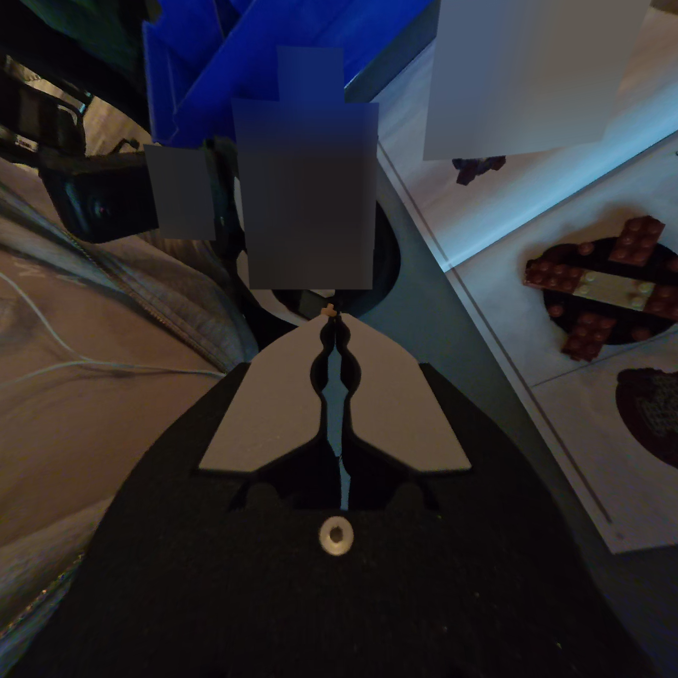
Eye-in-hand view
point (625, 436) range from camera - 16 centimetres
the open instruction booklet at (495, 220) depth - 20 centimetres
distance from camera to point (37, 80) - 268 centimetres
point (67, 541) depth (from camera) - 13 centimetres
